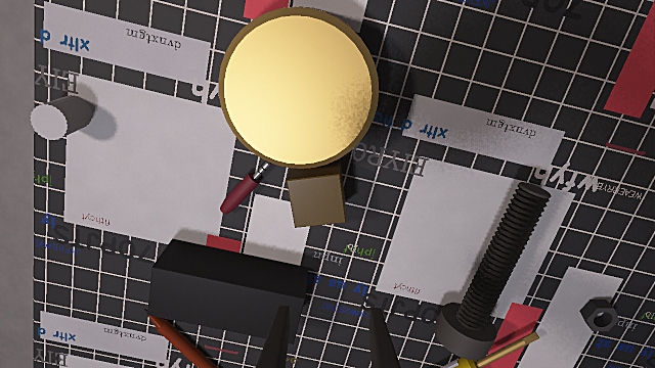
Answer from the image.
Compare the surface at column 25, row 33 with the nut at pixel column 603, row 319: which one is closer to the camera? nut at pixel column 603, row 319
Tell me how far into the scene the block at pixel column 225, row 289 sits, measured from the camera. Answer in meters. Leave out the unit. 0.280
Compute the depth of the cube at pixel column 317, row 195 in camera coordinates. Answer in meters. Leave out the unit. 0.262
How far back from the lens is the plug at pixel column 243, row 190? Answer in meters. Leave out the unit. 0.285
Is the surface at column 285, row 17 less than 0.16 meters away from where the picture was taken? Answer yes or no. No
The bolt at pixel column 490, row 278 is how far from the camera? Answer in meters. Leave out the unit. 0.283
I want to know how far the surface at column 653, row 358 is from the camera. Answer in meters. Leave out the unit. 0.336
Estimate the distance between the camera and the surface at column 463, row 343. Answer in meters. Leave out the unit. 0.290
